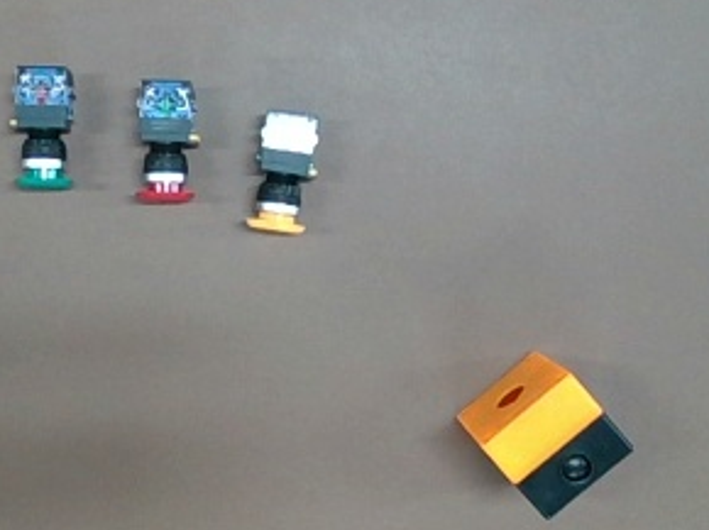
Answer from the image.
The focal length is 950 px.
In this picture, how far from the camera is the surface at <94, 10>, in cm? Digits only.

61.1

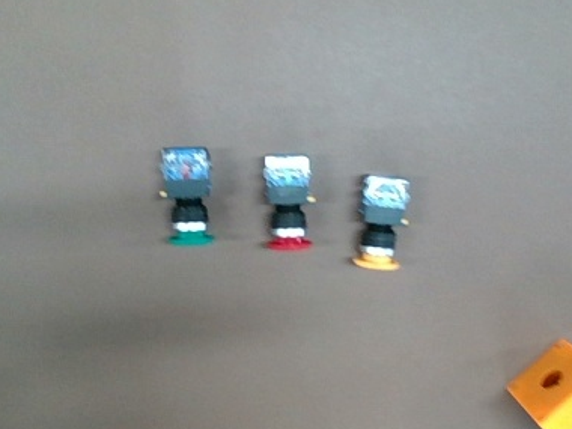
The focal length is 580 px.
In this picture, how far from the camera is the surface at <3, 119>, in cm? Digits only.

48.7

